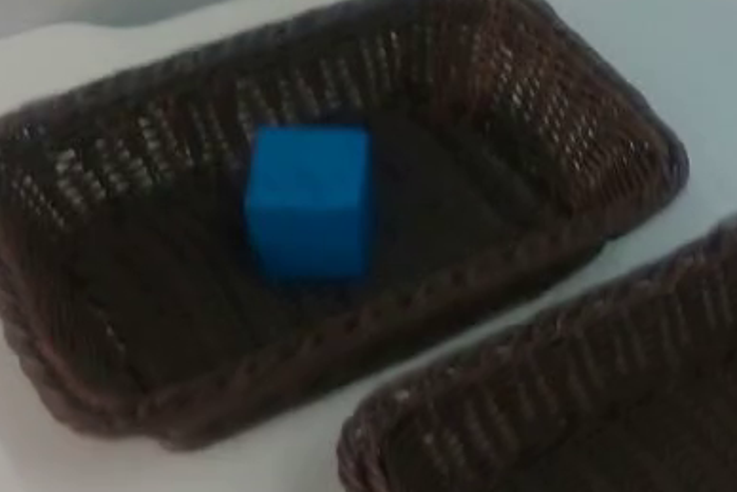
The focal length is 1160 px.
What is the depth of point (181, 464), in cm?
49.5
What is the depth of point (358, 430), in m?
0.43
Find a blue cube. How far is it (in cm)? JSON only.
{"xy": [308, 202], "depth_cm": 49.5}
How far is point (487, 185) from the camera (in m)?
0.58
